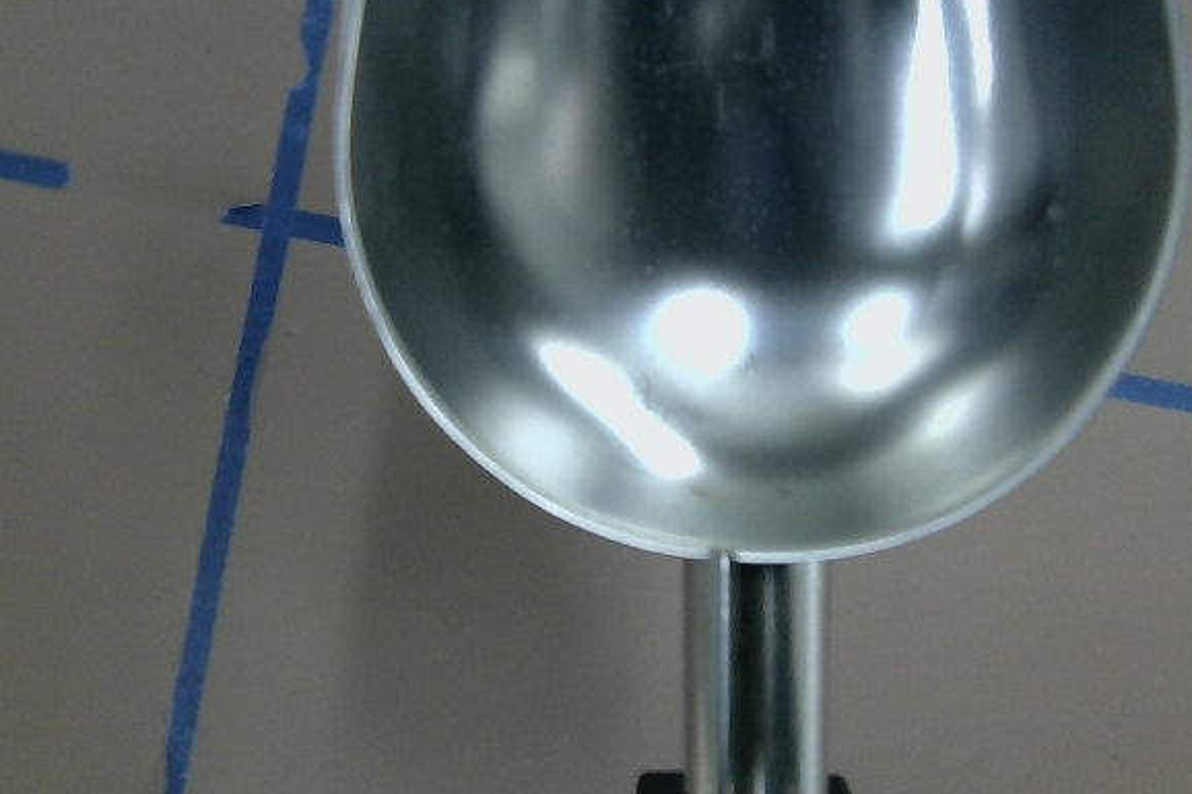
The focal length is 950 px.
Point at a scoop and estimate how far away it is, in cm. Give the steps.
Pixel: (764, 163)
Edges: (374, 317), (1147, 317)
Size in pixels = 1147 − 374 = 773 px
True size ≈ 11.5 cm
Depth = focal length × true size ÷ size in pixels = 950 × 11.5 ÷ 773 = 14.1 cm
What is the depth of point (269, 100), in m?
0.33
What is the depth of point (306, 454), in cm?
33.6
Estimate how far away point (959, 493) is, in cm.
13.4
